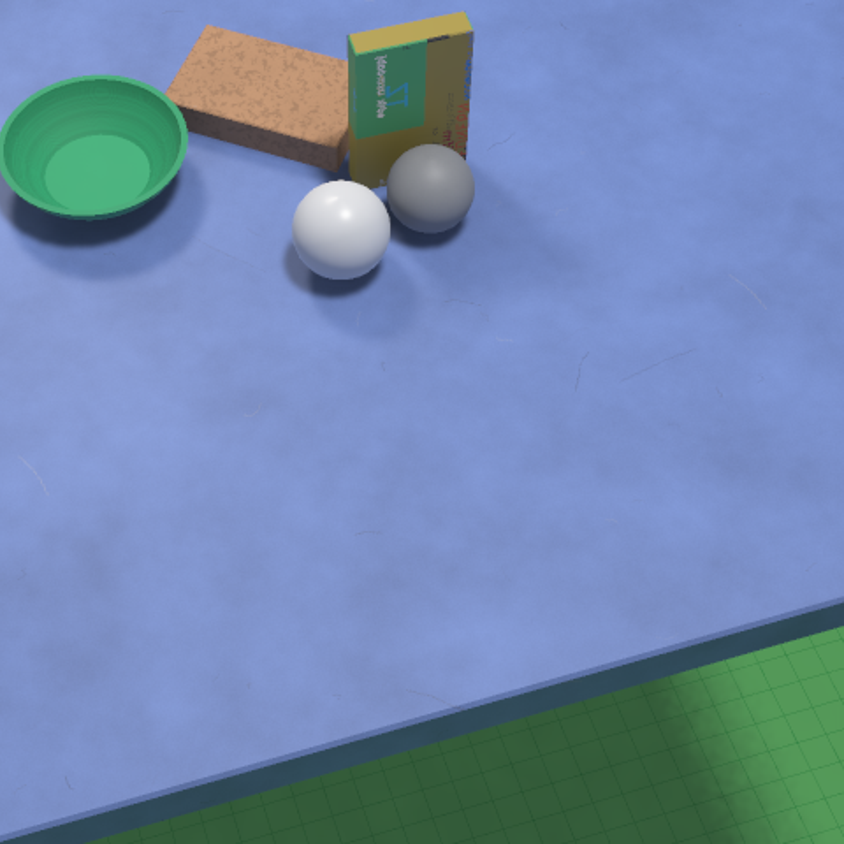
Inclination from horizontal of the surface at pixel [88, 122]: 45 degrees
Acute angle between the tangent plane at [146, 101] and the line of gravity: 32 degrees
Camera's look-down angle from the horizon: 55 degrees
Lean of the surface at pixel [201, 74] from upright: 90 degrees
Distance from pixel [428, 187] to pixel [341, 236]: 6cm
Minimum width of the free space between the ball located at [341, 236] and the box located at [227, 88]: 4cm
